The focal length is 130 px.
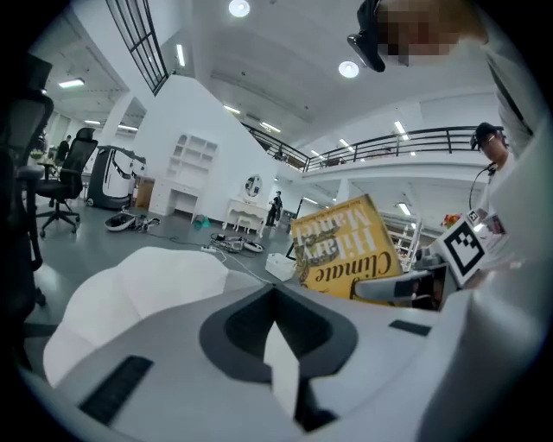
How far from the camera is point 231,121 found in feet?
9.200

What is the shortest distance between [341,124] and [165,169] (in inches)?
241.84

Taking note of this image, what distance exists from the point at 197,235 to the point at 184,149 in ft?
6.785

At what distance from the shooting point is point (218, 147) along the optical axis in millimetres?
2727

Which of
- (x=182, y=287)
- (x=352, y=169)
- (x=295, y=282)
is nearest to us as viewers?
(x=182, y=287)

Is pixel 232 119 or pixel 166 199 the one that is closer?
pixel 166 199

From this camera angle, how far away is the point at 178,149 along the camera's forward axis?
240.9 centimetres

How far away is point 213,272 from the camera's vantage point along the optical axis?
550 millimetres

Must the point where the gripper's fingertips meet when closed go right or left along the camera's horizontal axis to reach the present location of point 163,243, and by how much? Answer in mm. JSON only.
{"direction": "left", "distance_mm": 1408}

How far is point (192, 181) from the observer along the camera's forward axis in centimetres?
275.6

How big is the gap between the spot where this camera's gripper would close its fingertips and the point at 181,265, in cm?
55.4

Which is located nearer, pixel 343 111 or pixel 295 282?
pixel 295 282

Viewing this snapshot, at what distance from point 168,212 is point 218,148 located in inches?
73.99

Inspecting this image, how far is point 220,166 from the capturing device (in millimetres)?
2954

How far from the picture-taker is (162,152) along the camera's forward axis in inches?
89.73

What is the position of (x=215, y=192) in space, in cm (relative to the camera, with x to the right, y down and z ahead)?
(-150.6, -75.9, 305.5)

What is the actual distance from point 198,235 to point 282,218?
5280mm

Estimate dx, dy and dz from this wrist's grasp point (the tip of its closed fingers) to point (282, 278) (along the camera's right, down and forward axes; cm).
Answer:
(6.7, 64.7, 145.3)

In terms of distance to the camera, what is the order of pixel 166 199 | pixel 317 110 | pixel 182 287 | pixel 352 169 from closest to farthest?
pixel 182 287 < pixel 166 199 < pixel 352 169 < pixel 317 110

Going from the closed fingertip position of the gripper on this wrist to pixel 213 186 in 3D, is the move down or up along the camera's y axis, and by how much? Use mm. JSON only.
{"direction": "up", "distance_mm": 934}

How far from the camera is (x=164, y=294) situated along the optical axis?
0.363 meters

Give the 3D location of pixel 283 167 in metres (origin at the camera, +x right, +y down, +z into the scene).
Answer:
(0.325, -2.345, 5.280)

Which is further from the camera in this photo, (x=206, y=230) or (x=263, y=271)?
(x=206, y=230)

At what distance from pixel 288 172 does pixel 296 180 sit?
0.576m

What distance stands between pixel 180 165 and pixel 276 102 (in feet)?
18.756

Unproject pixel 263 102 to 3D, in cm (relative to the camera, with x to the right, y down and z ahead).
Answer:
(-61.8, -614.5, 529.1)

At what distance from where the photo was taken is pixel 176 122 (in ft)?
7.381
